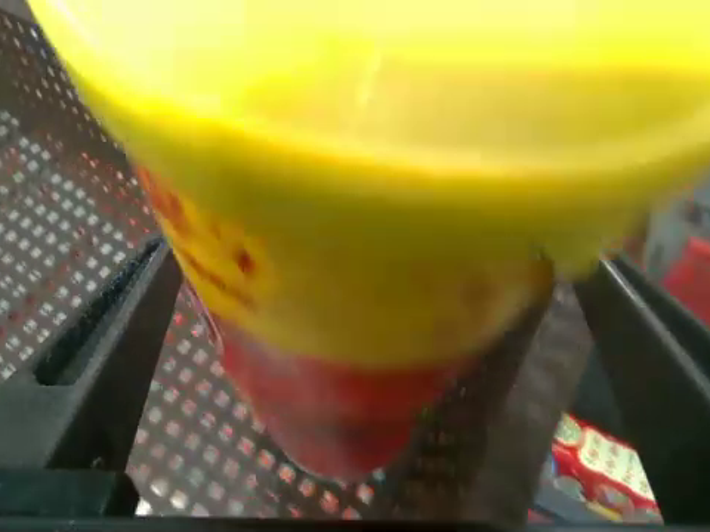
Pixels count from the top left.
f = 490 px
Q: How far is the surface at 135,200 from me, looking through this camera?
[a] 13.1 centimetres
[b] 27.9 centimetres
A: b
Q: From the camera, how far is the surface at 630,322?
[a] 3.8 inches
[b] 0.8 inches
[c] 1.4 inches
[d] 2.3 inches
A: a
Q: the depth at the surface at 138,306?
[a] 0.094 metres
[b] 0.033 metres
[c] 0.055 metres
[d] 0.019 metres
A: a
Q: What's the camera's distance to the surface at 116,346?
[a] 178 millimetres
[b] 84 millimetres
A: b
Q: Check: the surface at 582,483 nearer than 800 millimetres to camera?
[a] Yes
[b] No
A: a
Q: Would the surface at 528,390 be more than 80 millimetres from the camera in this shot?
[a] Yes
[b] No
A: a
